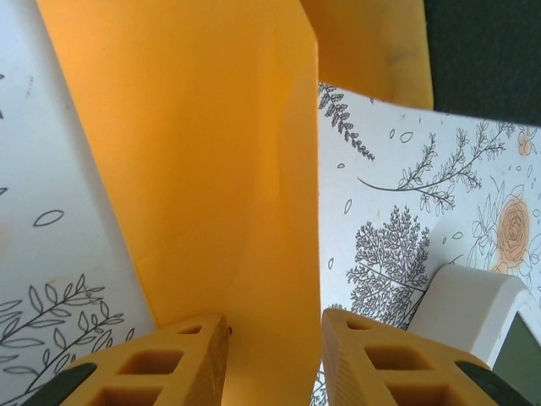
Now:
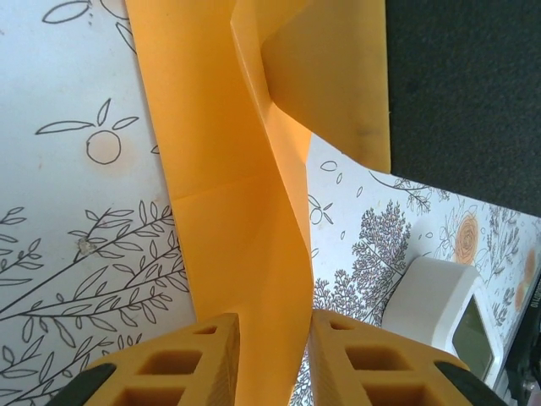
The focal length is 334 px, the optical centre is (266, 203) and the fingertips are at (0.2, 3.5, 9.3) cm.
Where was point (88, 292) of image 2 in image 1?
out of view
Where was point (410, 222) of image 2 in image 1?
[427, 227]
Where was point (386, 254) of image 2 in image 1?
[398, 271]
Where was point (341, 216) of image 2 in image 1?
[326, 240]
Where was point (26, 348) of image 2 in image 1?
out of view
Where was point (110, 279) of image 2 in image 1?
[3, 387]
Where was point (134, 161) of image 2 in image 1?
[9, 244]
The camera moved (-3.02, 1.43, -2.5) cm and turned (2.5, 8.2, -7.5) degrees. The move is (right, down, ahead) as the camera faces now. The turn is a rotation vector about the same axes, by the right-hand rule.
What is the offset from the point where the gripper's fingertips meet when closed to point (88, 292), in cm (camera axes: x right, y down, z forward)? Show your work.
In image 1: out of view, so can't triangulate
Depth ≈ 8.2 cm
Right of the camera = (x - centre x) * depth / focal length = (88 - 266) * 8.2 / 334 = -4.4 cm
Down from the camera = (y - centre y) * depth / focal length = (292 - 203) * 8.2 / 334 = 2.2 cm
Offset = (right, down, depth) - fingertips = (-4.4, 2.2, 8.2) - (0.2, 3.5, 9.3) = (-4.6, -1.3, -1.1) cm
Between the fingers? no
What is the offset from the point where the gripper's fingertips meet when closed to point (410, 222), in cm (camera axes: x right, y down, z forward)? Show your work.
In image 1: (427, 227)
Lens distortion: small
Corrected for the turn = (427, 227) rotated by (-2.5, -8.2, 7.5) degrees = (367, 257)
Shift in x = 367 - 410 = -43 px
Pixels from centre = 367 - 266 = 101 px
Depth = (focal length * move right - pixels from centre * move ahead) / shift = (334 * (-3.02) - 101 * (-2.5)) / (-43) = (-1008.68 - (-252.5)) / (-43) = -756.18 / (-43) = 17.6 cm
Right of the camera = (x - centre x) * depth / focal length = (410 - 266) * 17.6 / 334 = 7.6 cm
Down from the camera = (y - centre y) * depth / focal length = (222 - 203) * 17.6 / 334 = 1.0 cm
Offset = (right, down, depth) - fingertips = (7.6, 1.0, 17.6) - (0.2, 3.5, 9.3) = (7.4, -2.5, 8.3) cm
Between the fingers? no
